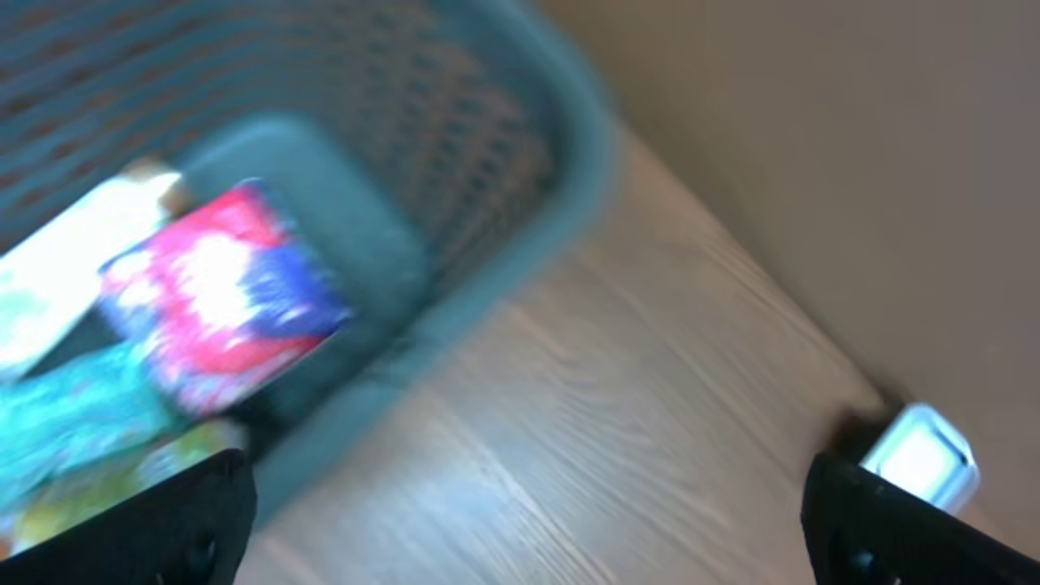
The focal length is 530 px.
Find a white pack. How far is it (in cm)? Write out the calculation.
Pixel: (67, 267)
Opposite edges: (41, 229), (100, 287)
Apparent size = √((100 - 41)² + (287 - 229)²) = 83 px
True size ≈ 5.6 cm
Depth = focal length × true size / apparent size = 530 × 5.6 / 83 = 35.8 cm
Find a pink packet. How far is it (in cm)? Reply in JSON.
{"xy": [220, 301], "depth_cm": 35.8}
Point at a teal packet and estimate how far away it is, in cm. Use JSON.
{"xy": [73, 413], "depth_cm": 34.4}
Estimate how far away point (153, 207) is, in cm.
38.8
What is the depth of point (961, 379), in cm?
55.0
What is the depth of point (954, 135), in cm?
42.1
